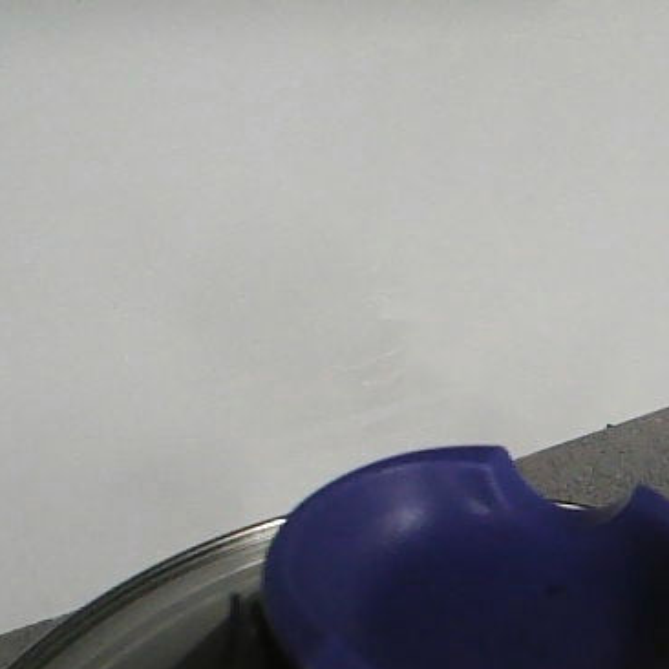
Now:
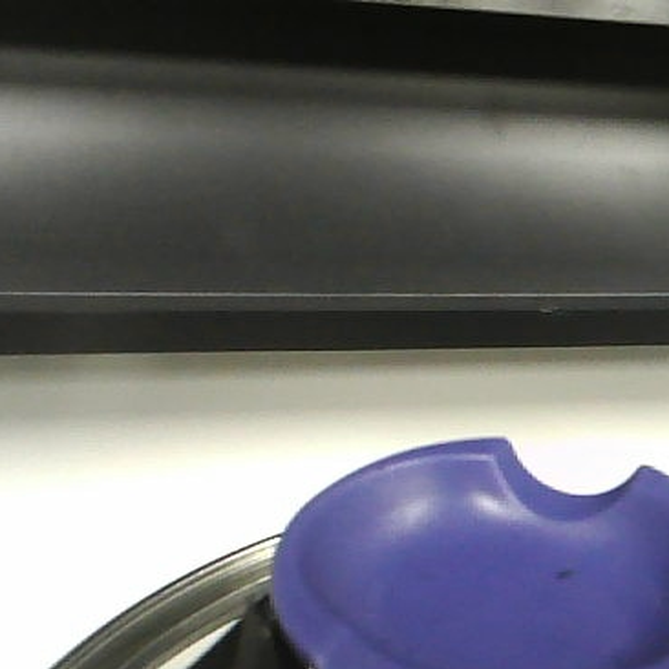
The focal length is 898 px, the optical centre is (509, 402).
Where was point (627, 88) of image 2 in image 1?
out of view
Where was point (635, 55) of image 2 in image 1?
out of view
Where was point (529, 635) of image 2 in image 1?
moved
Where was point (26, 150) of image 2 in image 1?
out of view
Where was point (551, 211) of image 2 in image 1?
out of view
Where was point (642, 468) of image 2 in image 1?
moved
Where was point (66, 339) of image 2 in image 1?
out of view
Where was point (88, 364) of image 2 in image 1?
out of view
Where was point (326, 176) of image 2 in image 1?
out of view
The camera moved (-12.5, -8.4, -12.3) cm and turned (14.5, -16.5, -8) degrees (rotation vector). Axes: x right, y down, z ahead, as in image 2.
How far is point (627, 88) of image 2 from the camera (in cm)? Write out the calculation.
In image 1: out of view, so can't triangulate
Estimated depth ≈ 36.5 cm
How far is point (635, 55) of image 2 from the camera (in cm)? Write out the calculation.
In image 1: out of view, so can't triangulate
Estimated depth ≈ 36.2 cm
